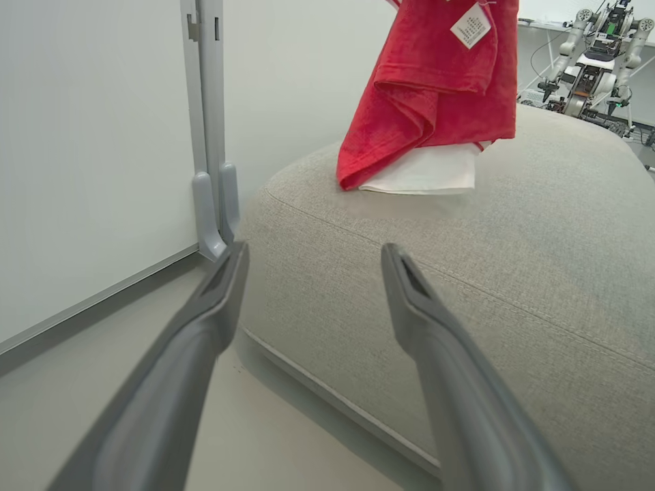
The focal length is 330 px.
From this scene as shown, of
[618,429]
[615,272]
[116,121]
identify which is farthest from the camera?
[116,121]

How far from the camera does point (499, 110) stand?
0.35 m

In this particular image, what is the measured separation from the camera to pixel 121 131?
500 millimetres

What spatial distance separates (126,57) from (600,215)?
66.5cm

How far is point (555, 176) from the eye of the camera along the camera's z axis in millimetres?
479

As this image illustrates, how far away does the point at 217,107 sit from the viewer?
2.079ft

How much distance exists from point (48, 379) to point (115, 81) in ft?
1.62

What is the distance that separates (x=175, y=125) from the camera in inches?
22.53

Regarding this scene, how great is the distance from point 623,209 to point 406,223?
11.34 inches

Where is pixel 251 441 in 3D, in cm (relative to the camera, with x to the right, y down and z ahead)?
(-11.5, 29.9, 47.9)

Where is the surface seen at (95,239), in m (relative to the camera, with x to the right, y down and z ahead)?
(-0.393, -0.012, 0.529)

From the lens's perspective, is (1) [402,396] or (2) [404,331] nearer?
(2) [404,331]

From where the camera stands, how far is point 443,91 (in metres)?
0.35

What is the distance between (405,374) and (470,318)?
0.316 feet

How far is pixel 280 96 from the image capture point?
761 mm

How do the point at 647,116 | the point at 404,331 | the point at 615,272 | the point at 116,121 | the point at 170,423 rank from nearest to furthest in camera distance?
the point at 170,423
the point at 404,331
the point at 615,272
the point at 116,121
the point at 647,116

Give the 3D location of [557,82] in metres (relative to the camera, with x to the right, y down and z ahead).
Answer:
(1.348, -0.954, 1.987)

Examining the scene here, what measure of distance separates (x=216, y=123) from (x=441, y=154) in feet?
1.49

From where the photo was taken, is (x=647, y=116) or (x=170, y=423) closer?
(x=170, y=423)

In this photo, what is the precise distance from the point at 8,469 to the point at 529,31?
3393mm

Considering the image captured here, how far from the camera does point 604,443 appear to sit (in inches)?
10.65

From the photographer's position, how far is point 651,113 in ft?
7.65

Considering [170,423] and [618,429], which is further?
[618,429]
